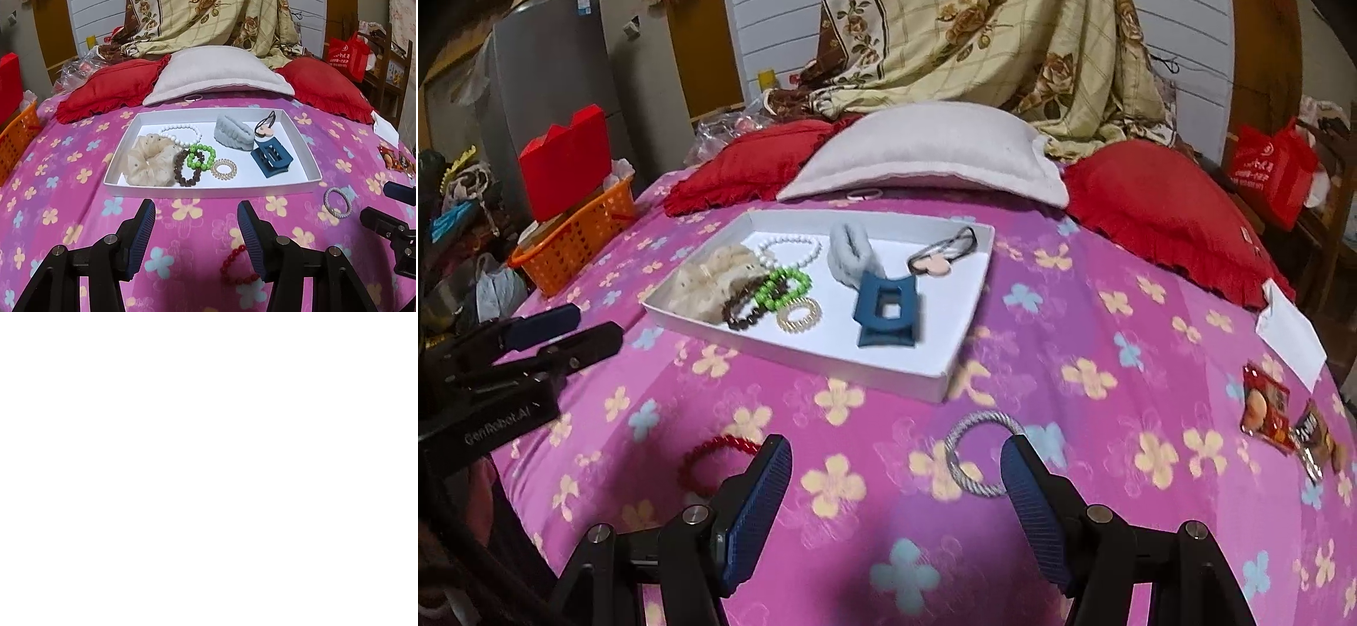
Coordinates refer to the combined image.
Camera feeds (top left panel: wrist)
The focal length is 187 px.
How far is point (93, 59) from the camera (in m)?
0.787
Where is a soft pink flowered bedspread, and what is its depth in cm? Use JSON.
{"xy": [55, 198], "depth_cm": 27.9}
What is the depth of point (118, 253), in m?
0.070
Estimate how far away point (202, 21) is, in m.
0.780
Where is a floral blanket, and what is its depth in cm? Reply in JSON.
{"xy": [209, 8], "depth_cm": 74.1}
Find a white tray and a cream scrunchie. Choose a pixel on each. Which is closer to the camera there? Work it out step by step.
White tray: at (212, 188), depth ~ 24.4 cm
Cream scrunchie: at (149, 163), depth ~ 28.8 cm
Depths: 24.4 < 28.8
Answer: white tray
